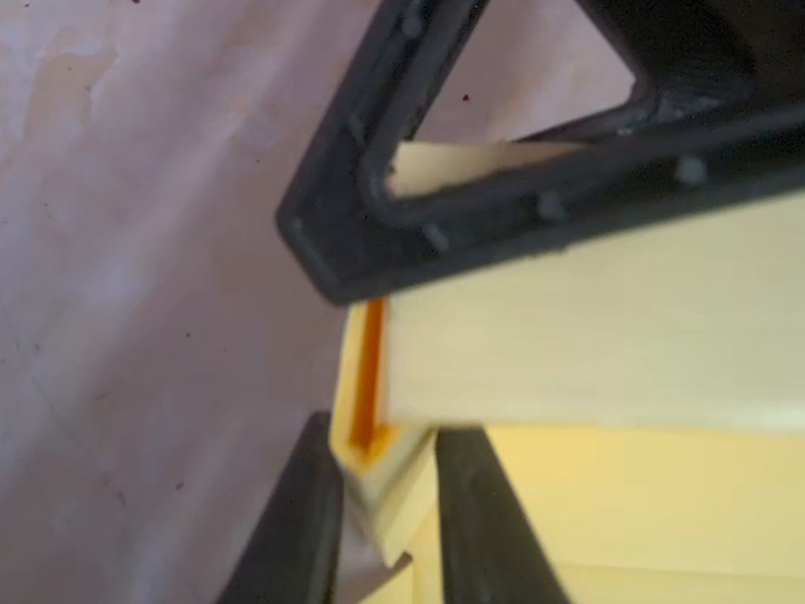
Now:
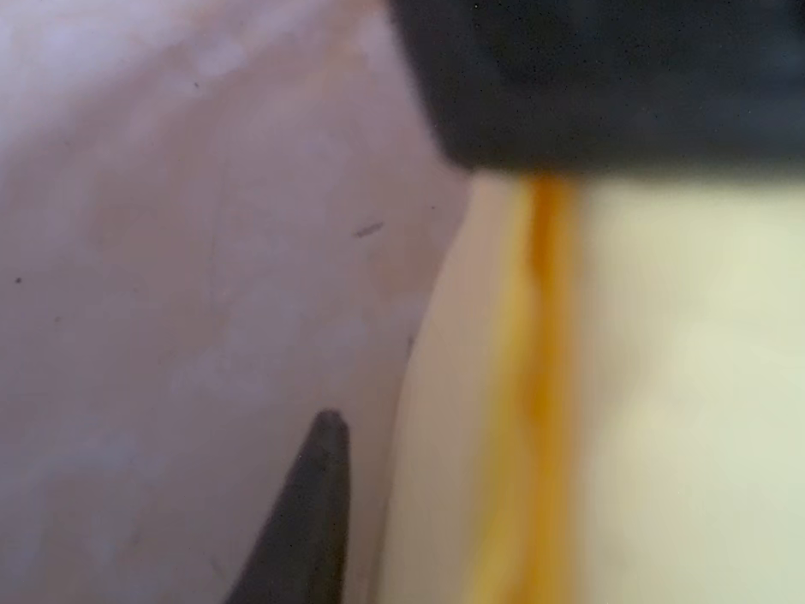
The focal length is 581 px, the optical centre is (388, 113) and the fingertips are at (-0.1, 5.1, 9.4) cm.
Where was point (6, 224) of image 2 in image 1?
[163, 299]
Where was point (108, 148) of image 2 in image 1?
[214, 225]
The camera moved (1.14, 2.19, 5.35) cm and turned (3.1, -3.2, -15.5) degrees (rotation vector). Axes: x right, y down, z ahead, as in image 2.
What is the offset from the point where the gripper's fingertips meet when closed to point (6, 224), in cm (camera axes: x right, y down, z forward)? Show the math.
Match in image 1: (163, 299)
Lens distortion: small
Without the rotation = (163, 299) rotated by (-3.1, 3.2, 15.5) degrees = (151, 267)
Parallax in x = 151 − 6 = 145 px
Pixels from centre = 151 − 388 = -237 px
Depth = (focal length × move right − pixels from centre × move ahead) / parallax = (581 × 1.14 − (-237) × 5.35) / 145 = (662.34 − (-1267.95)) / 145 = 1930.29 / 145 = 13.3 cm
Right of the camera ≈ -8.8 cm
Down from the camera ≈ 2.4 cm
Offset = (right, down, depth) − fingertips = (-8.8, 2.4, 13.3) − (-0.1, 5.1, 9.4) = (-8.7, -2.7, 3.9) cm
If I closed now, would that point be between the fingertips? no
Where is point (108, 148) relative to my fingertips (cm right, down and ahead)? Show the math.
Match in image 1: (214, 225)
Lens distortion: small
Without the rotation = (214, 225) rotated by (-3.1, 3.2, 15.5) degrees = (219, 209)
Parallax in x = 219 − 108 = 111 px
Pixels from centre = 219 − 388 = -169 px
Depth = (focal length × move right − pixels from centre × move ahead) / parallax = (581 × 1.14 − (-169) × 5.35) / 111 = (662.34 − (-904.15)) / 111 = 1566.49 / 111 = 14.1 cm
Right of the camera = (x − centre x) × depth / focal length = (108 − 388) × 14.1 / 581 = -6.8 cm
Down from the camera = (y − centre y) × depth / focal length = (148 − 113) × 14.1 / 581 = 0.8 cm
Offset = (right, down, depth) − fingertips = (-6.8, 0.8, 14.1) − (-0.1, 5.1, 9.4) = (-6.7, -4.3, 4.7) cm
If I closed now, would that point be between the fingertips? no
